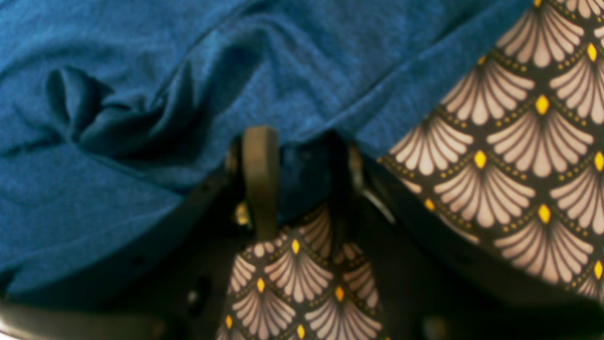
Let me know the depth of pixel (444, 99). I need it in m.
~0.107 m

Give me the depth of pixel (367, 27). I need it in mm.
~109 mm

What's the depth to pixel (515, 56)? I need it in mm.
~100 mm

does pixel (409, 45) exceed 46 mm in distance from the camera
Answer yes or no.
yes

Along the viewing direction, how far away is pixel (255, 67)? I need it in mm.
~124 mm

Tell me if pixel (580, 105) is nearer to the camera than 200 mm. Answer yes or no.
yes

